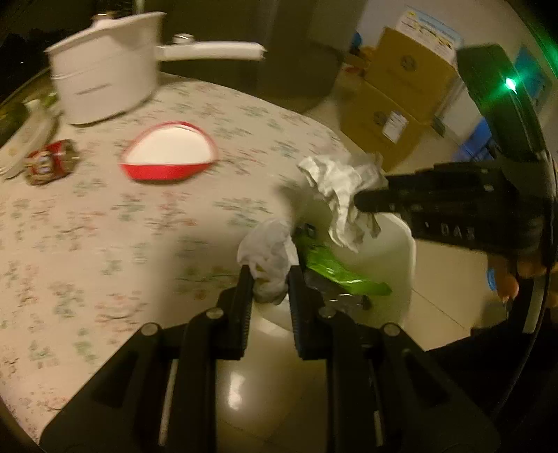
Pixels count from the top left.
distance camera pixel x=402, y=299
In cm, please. approximately 26.5 cm
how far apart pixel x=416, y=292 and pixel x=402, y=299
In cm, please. approximately 43.8 cm
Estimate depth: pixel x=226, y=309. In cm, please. approximately 8.2 cm
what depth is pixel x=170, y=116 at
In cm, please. approximately 29.4 cm
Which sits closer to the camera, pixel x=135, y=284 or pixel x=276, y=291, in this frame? pixel x=276, y=291
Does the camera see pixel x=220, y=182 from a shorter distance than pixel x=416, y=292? yes
